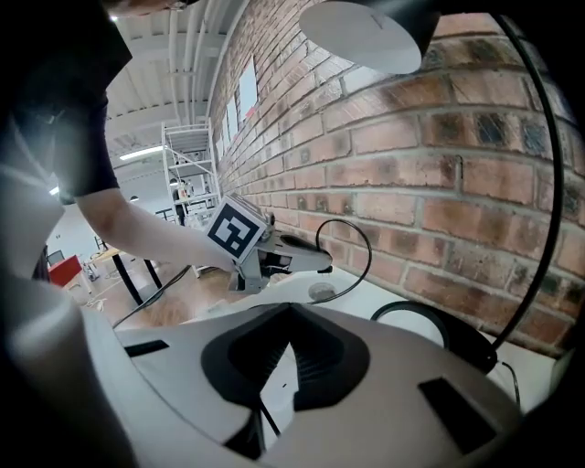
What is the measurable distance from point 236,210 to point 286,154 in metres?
0.325

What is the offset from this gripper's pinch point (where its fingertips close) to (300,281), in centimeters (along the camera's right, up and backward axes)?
(2.8, -6.0, -20.1)

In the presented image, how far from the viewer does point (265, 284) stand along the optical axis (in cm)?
21.1

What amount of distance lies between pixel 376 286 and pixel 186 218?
2.014 m

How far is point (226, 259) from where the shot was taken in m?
0.193

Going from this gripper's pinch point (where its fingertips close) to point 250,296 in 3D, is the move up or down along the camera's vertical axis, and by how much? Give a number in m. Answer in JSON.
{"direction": "down", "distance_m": 0.084}

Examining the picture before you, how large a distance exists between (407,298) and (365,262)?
0.363 feet

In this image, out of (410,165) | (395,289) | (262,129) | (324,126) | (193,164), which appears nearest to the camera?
(410,165)

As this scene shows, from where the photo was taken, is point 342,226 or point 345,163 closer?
point 345,163

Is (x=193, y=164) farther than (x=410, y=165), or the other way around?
(x=193, y=164)

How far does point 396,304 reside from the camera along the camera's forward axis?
0.602 ft

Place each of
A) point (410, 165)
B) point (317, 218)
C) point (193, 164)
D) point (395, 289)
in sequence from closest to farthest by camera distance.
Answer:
point (410, 165), point (395, 289), point (317, 218), point (193, 164)

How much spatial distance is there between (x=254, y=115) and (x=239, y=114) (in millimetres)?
236

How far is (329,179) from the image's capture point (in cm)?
29.1

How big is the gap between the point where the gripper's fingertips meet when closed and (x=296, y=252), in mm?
89

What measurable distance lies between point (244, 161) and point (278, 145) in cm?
37.6

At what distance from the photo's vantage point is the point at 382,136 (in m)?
0.173

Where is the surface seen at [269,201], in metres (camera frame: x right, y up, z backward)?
(-0.092, 0.130, -0.569)

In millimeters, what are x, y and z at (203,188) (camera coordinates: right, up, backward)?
(-1348, 671, -1861)

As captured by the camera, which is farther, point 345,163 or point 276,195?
point 276,195

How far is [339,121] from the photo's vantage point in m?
0.222

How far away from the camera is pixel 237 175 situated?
86.5 centimetres

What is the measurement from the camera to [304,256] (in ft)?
0.628

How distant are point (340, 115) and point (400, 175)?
0.165 meters

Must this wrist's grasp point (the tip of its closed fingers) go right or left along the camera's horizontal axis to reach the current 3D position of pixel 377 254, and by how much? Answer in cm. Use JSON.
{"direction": "right", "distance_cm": 17.6}

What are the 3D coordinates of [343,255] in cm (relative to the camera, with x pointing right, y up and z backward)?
(12.5, -5.6, -31.6)

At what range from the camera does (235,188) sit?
99.1 cm
